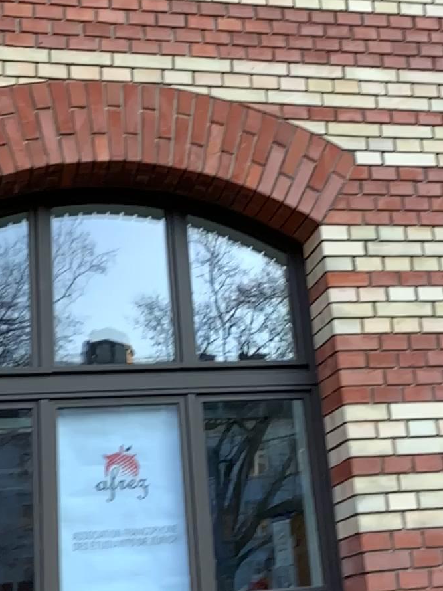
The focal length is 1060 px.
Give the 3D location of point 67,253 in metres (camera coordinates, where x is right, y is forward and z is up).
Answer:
(-0.64, 4.39, 0.17)

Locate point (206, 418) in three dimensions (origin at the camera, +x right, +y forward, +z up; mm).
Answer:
(-57, 4305, -493)

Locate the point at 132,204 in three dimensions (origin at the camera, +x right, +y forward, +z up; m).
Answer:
(-0.38, 4.47, 0.39)

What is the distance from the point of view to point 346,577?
13.5 feet

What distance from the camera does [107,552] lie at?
4.12 m

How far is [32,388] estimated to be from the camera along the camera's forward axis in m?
4.13

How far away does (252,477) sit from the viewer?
170 inches

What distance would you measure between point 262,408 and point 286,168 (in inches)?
39.7

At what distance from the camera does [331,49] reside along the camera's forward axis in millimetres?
4703

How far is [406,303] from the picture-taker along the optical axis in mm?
4367

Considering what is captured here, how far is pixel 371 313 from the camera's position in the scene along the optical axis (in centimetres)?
432

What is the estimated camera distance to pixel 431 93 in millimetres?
4735

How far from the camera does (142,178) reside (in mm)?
4351
